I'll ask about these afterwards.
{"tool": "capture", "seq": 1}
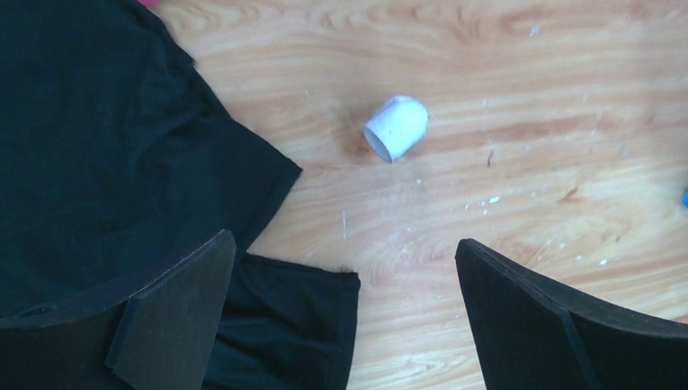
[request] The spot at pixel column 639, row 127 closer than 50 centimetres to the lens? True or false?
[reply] true
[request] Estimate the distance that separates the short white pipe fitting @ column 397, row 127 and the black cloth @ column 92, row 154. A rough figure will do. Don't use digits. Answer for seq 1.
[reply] twenty centimetres
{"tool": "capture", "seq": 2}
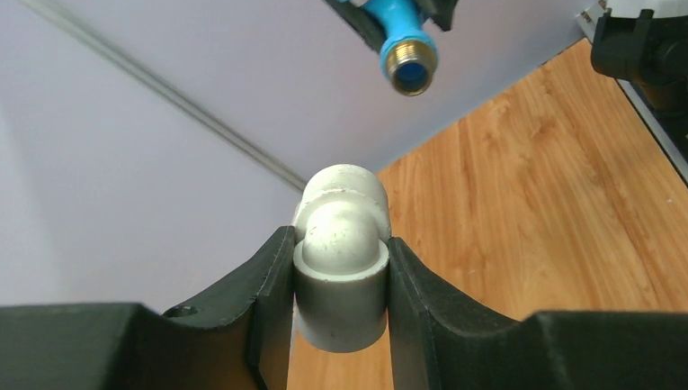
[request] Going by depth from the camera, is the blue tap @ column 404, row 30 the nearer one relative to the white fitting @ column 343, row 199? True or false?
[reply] false
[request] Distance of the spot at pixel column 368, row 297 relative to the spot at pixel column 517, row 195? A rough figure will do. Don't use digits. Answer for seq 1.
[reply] sixteen centimetres
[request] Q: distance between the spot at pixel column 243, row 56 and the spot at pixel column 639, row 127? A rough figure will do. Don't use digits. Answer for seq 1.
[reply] thirty-six centimetres
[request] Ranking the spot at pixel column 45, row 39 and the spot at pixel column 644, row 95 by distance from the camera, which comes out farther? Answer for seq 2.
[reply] the spot at pixel column 45, row 39
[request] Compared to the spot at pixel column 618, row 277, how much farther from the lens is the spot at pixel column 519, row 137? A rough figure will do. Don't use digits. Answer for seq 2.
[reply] twenty-three centimetres
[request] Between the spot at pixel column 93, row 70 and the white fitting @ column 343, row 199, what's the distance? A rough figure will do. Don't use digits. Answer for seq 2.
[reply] ninety-two centimetres
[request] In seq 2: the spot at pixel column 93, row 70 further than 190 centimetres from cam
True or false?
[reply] false
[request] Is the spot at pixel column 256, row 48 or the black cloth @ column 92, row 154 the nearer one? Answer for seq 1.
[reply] the black cloth @ column 92, row 154
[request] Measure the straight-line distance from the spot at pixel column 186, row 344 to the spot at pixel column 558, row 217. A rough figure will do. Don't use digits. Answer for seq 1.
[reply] thirty-three centimetres
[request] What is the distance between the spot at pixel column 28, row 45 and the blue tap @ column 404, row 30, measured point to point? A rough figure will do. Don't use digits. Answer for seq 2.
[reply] ninety centimetres
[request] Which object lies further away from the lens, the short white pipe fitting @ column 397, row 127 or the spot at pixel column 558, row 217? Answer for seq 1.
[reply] the spot at pixel column 558, row 217
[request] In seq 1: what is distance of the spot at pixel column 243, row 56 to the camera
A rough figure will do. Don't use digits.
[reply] twenty-nine centimetres
